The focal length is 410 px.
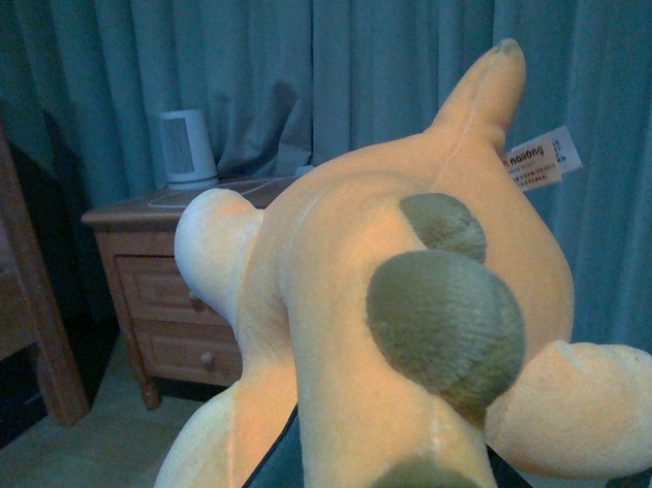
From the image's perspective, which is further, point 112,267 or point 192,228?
point 112,267

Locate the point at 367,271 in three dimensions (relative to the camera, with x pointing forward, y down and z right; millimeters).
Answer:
(67, 5, 7)

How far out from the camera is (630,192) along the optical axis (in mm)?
833

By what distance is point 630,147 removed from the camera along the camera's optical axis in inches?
31.89

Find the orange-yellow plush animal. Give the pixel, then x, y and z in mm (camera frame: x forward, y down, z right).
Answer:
(345, 278), at (68, 6, 3)

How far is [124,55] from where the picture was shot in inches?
43.52

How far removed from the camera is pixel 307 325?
0.235 ft

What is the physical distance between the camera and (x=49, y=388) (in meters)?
1.011

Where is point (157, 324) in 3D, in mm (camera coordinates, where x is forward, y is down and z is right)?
(976, 193, -403)

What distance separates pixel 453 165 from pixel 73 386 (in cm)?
119.8

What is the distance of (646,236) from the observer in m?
0.840

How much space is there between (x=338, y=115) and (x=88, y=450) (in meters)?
0.993

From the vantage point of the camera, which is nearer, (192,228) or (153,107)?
(192,228)

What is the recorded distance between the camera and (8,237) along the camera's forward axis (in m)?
0.873

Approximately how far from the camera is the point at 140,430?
3.264 feet

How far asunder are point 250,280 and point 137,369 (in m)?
1.059

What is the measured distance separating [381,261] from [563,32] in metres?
0.950

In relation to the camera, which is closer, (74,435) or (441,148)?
(441,148)

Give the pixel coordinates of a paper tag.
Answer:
(538,161)
